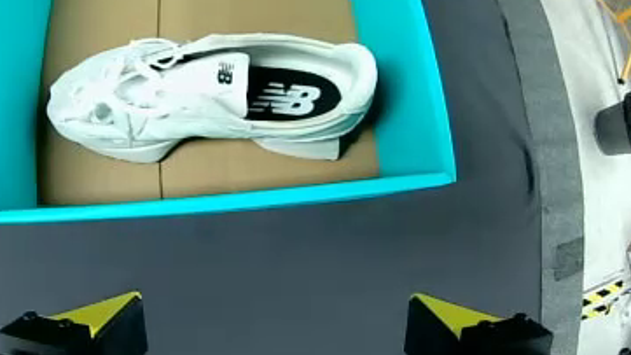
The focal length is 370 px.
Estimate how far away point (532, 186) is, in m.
0.36
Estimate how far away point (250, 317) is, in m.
0.34
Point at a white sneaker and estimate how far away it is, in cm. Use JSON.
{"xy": [291, 93], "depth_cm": 30.4}
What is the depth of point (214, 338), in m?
0.33
